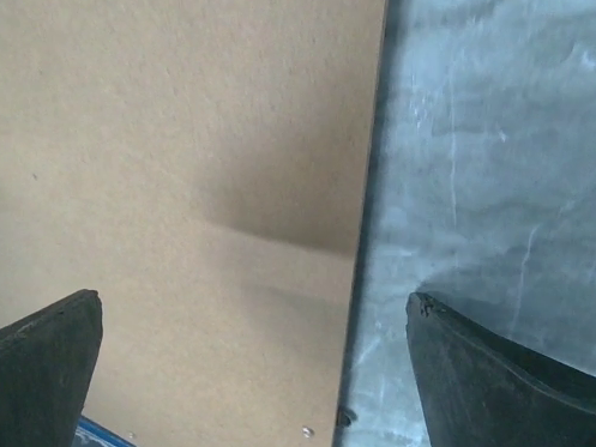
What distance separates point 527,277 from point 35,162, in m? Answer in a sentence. Taking depth into account, point 527,277 and point 35,162 are 0.178 m apart.
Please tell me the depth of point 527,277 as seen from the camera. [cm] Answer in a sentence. The estimated depth of point 527,277 from the camera is 13.3 cm.
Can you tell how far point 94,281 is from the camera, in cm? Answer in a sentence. Point 94,281 is at a depth of 22.2 cm.
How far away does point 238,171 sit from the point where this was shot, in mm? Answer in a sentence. From where the picture was taken, point 238,171 is about 156 mm away.
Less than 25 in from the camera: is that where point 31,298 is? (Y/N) Y
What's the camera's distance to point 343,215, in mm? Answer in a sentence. The distance between the lens and point 343,215 is 147 mm.
